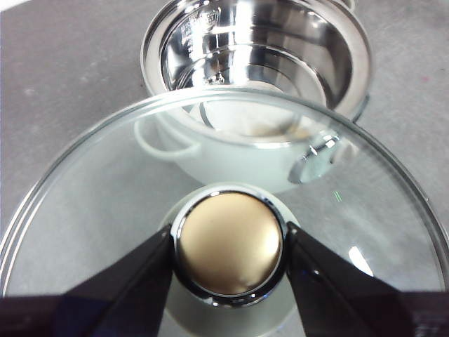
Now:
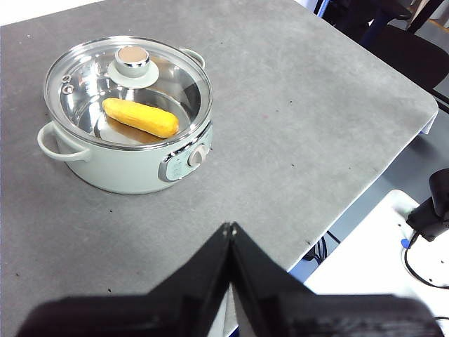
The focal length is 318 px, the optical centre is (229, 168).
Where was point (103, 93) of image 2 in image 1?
[210, 55]
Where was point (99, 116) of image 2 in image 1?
[206, 89]
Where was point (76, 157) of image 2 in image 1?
[184, 156]
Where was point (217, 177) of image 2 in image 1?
[359, 172]
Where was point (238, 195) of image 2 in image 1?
[390, 199]
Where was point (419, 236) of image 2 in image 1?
out of view
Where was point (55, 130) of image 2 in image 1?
[155, 115]
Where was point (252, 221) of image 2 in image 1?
[415, 240]
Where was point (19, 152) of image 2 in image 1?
[113, 134]
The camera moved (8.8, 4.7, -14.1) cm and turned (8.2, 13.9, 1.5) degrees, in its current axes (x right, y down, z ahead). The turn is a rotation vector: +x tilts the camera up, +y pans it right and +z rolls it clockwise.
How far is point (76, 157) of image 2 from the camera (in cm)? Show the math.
Match in image 1: (184, 156)
Lens distortion: small
With the camera's turn undone = (184, 156) rotated by (-8.2, -13.9, -1.5) degrees = (101, 205)
Disparity in y = 205 − 157 = 48 px
Pixels from centre = 205 − 168 = 37 px
Depth = (focal length × move down − pixels from centre × move ahead) ÷ disparity = (318 × 4.7 − 37 × (-14.1)) ÷ 48 = (1494.6 − (-521.7)) ÷ 48 = 2016.3 ÷ 48 = 42.0 cm
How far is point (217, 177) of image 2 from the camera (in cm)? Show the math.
Match in image 1: (359, 172)
Lens distortion: small
With the camera's turn undone = (359, 172) rotated by (-8.2, -13.9, -1.5) degrees = (277, 214)
Disparity in x = 277 − 217 = 60 px
Pixels from centre = 277 − 229 = 48 px
Depth = (focal length × move right − pixels from centre × move ahead) ÷ disparity = (318 × 8.8 − 48 × (-14.1)) ÷ 60 = (2798.4 − (-676.8)) ÷ 60 = 3475.2 ÷ 60 = 57.9 cm
